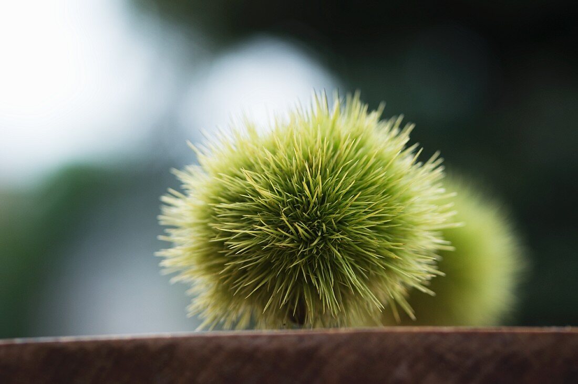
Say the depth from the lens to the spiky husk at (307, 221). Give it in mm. 125 mm
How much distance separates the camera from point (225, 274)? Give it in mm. 134 mm
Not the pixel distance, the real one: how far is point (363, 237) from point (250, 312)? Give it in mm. 36 mm
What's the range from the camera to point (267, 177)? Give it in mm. 130 mm
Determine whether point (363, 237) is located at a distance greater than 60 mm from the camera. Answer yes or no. yes
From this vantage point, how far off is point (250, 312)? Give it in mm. 140 mm
